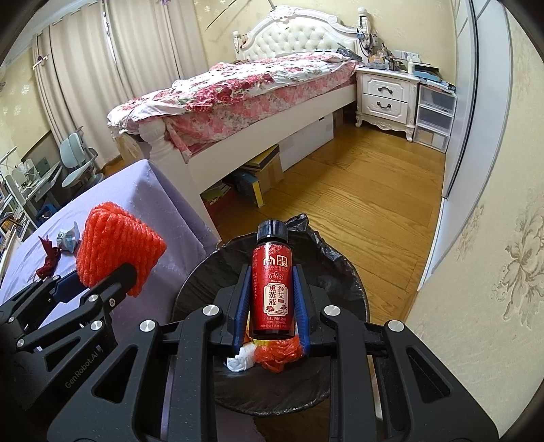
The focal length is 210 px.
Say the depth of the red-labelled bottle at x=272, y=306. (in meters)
It's about 0.096 m away.
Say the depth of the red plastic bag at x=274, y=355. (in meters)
It's about 0.243 m away.
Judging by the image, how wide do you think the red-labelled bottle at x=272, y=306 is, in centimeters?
Roughly 2.1 cm.
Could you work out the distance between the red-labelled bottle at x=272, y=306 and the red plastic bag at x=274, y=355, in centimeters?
approx 20.5 cm
